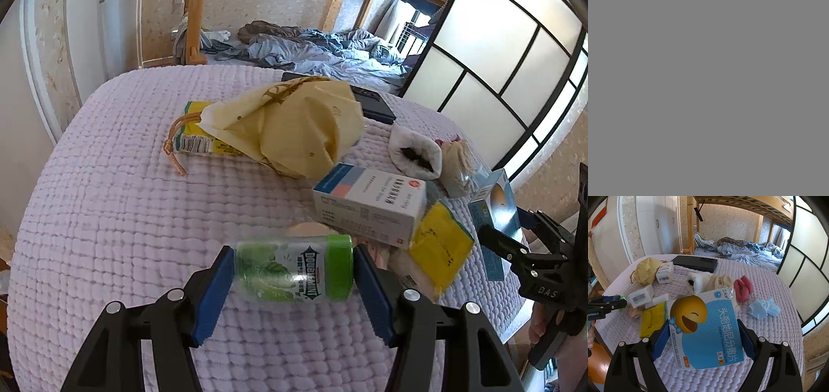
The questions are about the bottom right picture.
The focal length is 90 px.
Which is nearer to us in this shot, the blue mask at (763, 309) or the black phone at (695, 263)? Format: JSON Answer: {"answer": "blue mask"}
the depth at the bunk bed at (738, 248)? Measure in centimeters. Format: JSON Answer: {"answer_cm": 130.4}
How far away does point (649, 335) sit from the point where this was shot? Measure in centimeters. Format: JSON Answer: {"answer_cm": 11.8}
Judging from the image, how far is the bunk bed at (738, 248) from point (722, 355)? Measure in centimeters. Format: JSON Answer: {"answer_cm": 159.9}
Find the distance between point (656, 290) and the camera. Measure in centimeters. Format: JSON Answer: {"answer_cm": 21.6}
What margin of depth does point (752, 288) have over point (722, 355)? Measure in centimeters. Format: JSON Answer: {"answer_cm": 10.0}
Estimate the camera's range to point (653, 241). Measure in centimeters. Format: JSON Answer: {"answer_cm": 84.9}
